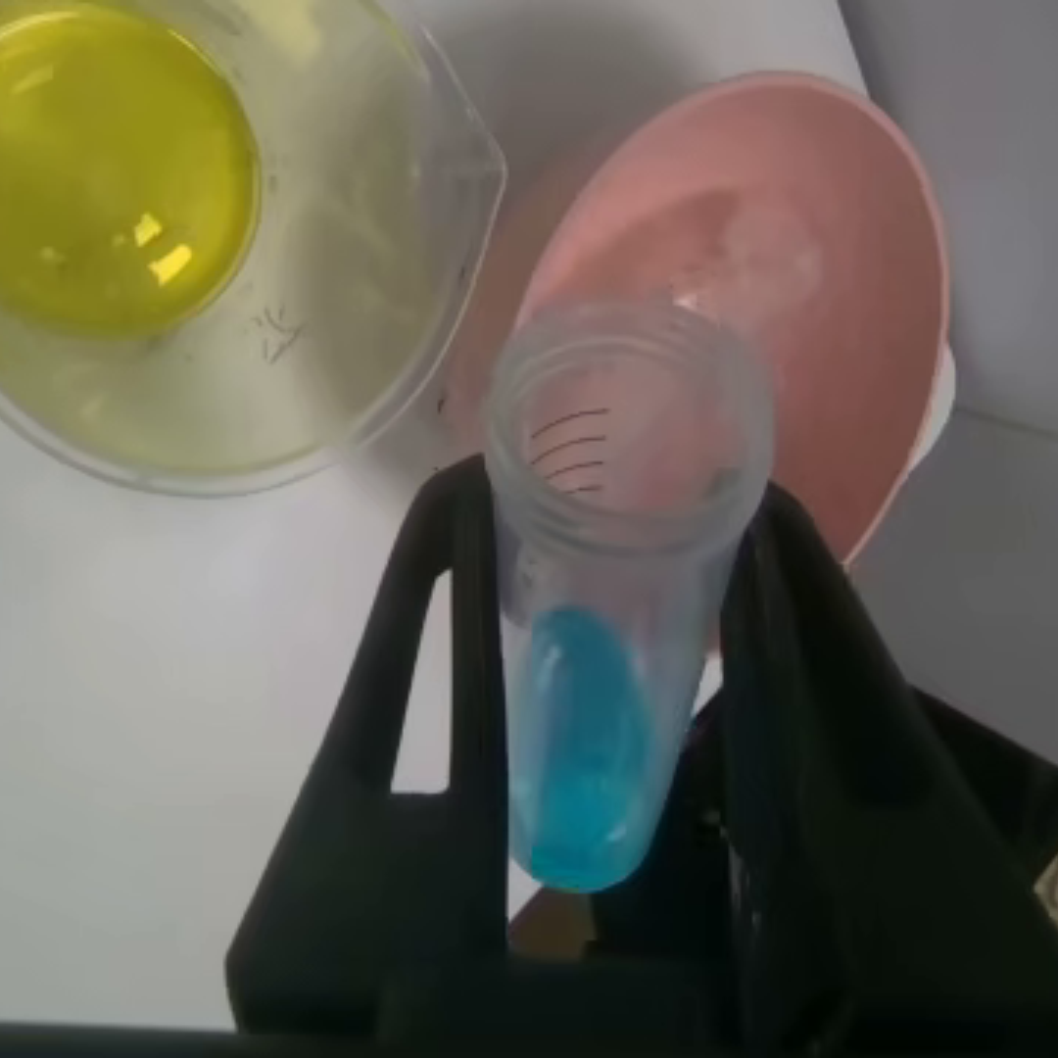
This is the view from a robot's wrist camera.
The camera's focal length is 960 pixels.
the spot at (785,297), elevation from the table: 2.4 cm
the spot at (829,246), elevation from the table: 3.7 cm
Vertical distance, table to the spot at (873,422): 5.4 cm
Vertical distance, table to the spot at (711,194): 2.0 cm
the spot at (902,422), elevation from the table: 6.2 cm
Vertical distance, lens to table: 24.0 cm
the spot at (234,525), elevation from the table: 0.0 cm
